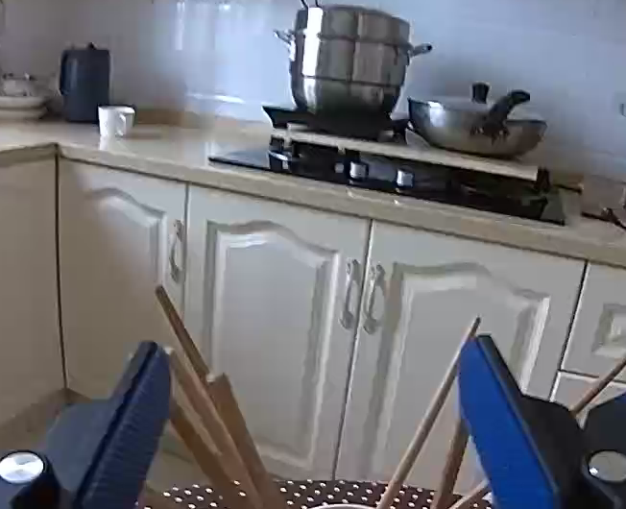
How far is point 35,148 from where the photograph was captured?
1276 mm

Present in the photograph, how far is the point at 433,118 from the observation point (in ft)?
3.932

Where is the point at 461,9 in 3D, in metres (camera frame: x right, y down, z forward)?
(0.404, -0.658, 1.468)

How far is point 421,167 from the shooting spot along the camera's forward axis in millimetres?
1201

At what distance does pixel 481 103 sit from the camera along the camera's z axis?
1192 millimetres

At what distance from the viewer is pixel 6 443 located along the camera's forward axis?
4.455ft

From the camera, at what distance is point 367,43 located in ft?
4.085

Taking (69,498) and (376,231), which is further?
(376,231)

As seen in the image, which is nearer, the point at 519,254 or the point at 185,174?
the point at 519,254

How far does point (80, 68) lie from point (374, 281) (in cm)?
113.6

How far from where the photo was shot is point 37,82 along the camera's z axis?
5.611 feet

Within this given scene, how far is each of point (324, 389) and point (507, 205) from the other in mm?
536

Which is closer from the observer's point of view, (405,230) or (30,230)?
(405,230)

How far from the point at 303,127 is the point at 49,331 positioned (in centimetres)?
85.8

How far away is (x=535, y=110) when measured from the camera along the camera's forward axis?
4.804ft

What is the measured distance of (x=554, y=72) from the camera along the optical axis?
1.420 meters

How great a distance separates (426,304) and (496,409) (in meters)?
1.018

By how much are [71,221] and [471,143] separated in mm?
964

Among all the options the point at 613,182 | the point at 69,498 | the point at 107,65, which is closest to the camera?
the point at 69,498

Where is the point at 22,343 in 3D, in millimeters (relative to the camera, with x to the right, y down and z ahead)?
(-734, 237, 1367)

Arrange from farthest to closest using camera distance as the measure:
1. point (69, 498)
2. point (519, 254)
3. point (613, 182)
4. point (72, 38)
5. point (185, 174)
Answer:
point (72, 38)
point (613, 182)
point (185, 174)
point (519, 254)
point (69, 498)

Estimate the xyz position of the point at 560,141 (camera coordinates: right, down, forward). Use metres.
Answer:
(0.660, -0.291, 1.459)

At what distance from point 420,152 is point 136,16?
123.6 cm
